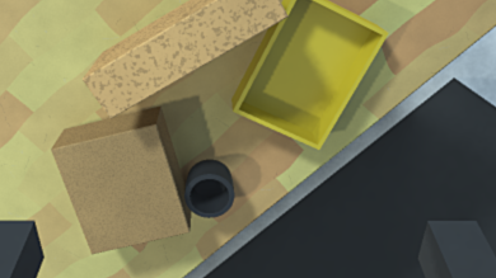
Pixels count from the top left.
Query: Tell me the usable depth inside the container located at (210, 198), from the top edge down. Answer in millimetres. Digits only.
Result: 24
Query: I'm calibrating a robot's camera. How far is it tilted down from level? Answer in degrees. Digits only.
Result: 65
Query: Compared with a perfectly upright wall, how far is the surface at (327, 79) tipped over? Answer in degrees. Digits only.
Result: 90
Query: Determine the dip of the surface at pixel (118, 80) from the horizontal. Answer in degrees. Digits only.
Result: 0
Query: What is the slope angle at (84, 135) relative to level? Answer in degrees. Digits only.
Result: 89
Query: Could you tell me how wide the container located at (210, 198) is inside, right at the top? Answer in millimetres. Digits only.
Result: 30
